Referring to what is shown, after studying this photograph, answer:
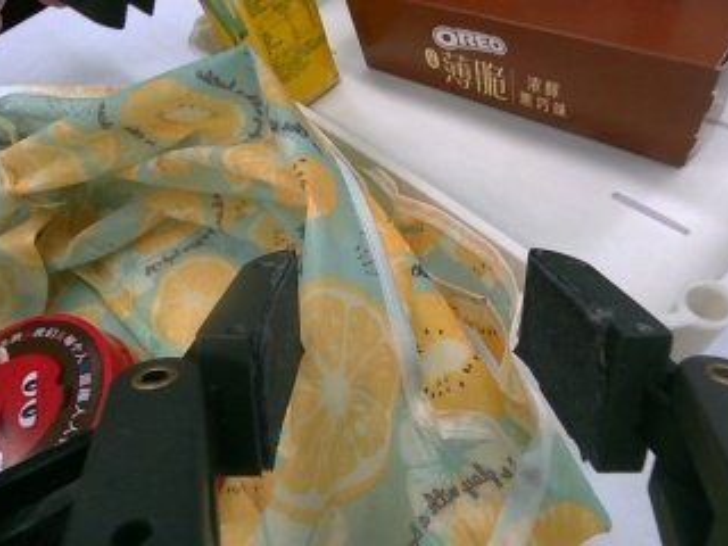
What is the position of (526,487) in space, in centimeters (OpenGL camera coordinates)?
(3.7, -4.8, -10.9)

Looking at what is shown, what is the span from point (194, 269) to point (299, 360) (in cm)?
16.9

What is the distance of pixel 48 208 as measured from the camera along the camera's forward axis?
241 mm

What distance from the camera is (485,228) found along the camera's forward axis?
0.17 m

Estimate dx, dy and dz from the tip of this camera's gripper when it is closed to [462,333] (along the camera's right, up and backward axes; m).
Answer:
(0.019, -0.011, -0.046)

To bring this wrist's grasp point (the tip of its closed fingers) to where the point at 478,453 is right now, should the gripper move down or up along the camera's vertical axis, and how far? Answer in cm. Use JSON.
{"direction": "down", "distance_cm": 4.0}

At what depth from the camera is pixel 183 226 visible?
0.876ft

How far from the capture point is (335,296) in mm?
120

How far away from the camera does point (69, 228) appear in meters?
0.26

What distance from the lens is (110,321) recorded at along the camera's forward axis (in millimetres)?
245

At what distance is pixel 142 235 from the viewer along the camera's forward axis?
26.9cm

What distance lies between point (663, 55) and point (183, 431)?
0.20m

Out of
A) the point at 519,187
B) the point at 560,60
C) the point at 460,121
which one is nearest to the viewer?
the point at 560,60

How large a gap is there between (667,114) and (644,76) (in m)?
0.02

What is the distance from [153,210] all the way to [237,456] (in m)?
0.21

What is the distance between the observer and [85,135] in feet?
0.67

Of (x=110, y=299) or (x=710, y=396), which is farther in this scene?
(x=110, y=299)

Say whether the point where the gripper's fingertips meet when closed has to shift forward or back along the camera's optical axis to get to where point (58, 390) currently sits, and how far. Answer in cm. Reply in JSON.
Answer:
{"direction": "forward", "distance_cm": 2.8}

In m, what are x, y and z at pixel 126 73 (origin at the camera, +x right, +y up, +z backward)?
(-0.179, 0.150, -0.378)

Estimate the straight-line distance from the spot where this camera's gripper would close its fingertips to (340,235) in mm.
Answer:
31

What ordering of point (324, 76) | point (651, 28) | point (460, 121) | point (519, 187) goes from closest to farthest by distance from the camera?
point (651, 28) → point (519, 187) → point (460, 121) → point (324, 76)

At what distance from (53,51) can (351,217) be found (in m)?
0.43

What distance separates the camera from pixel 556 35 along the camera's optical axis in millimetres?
200

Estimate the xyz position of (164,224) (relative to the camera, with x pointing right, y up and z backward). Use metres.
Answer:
(-0.105, 0.026, -0.266)

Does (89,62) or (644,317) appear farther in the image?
(89,62)

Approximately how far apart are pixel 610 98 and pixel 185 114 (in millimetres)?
176
